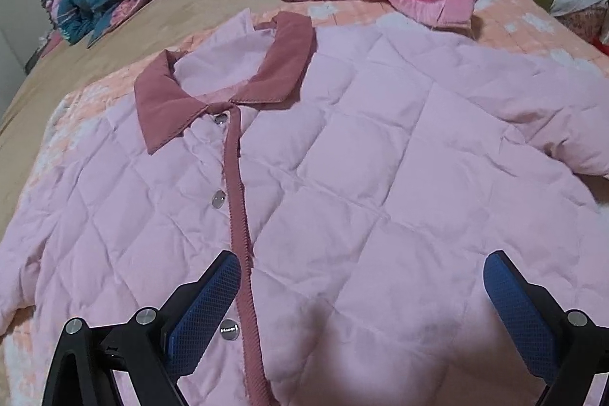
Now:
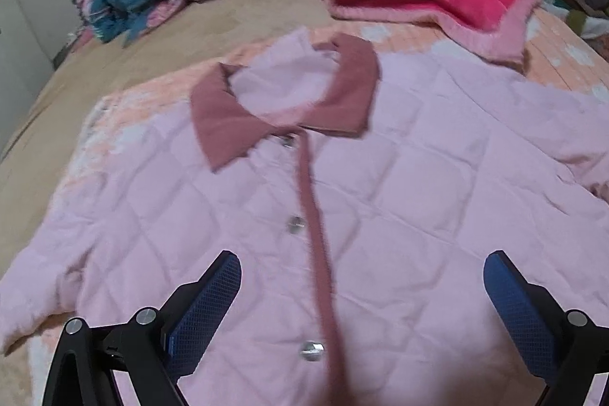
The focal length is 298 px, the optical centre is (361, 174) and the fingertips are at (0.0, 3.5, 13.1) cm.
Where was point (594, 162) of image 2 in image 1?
[547, 119]
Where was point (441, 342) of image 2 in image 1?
[363, 320]
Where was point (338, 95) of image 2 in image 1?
[270, 68]
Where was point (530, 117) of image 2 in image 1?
[474, 77]
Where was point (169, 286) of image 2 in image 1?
[110, 270]
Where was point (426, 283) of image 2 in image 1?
[347, 255]
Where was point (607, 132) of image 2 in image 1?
[564, 91]
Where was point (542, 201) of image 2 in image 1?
[485, 163]
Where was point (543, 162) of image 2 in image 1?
[486, 123]
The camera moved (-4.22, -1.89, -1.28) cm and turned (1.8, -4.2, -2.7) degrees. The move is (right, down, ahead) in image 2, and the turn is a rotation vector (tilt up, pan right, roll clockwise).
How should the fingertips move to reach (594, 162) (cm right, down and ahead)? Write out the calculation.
In image 1: (547, 119)
Lens distortion: too large to triangulate
Depth: about 20.0 cm
Right of the camera: about 20.3 cm
Down from the camera: about -1.0 cm
From the fingertips = (right, down, depth) - fingertips = (20.3, -1.0, 20.0) - (0.0, 3.5, 13.1) = (20.3, -4.5, 6.9) cm
Between the fingers? no
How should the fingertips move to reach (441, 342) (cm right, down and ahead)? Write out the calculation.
In image 1: (363, 320)
Lens distortion: too large to triangulate
Depth: about 16.3 cm
Right of the camera: about 5.1 cm
Down from the camera: about 10.7 cm
From the fingertips = (right, down, depth) - fingertips = (5.1, 10.7, 16.3) - (0.0, 3.5, 13.1) = (5.1, 7.2, 3.2) cm
Between the fingers? no
